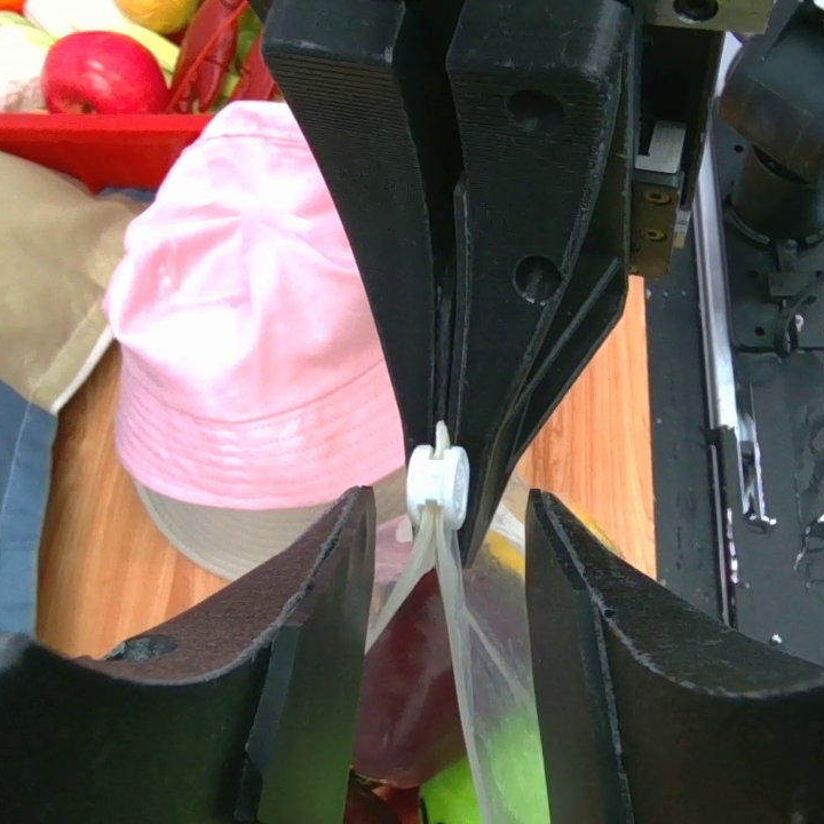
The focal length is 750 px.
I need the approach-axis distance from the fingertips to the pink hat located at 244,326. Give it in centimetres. 16.2
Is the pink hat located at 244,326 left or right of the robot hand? left
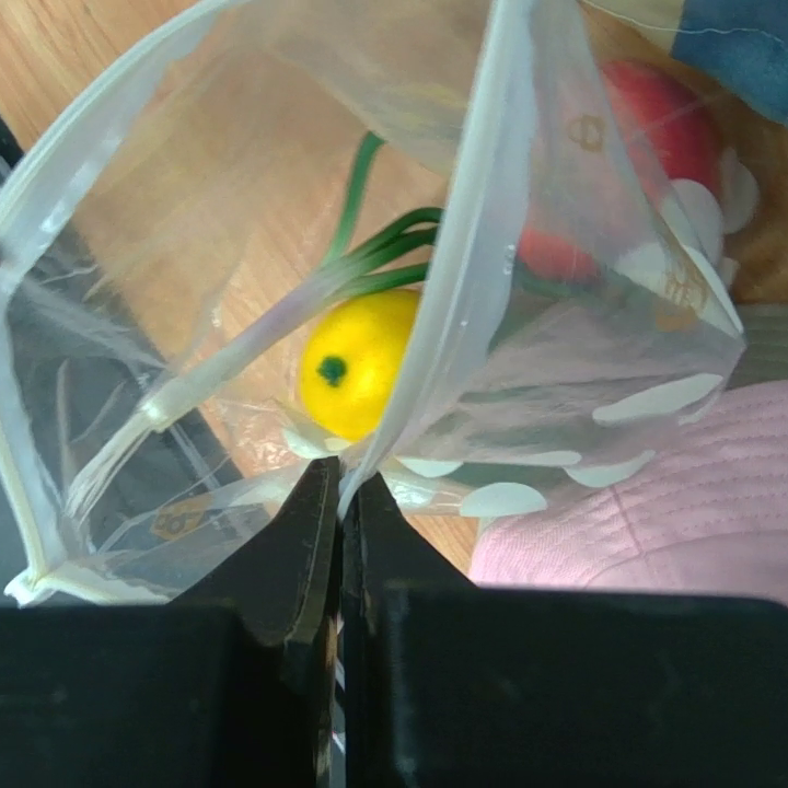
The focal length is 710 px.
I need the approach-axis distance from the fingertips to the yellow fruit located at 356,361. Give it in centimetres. 11.3
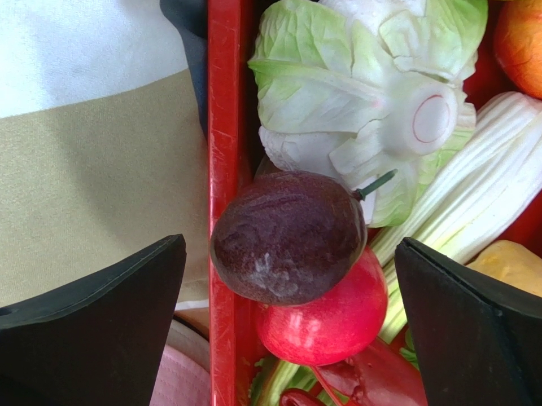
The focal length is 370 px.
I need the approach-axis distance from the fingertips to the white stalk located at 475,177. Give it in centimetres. 6.1
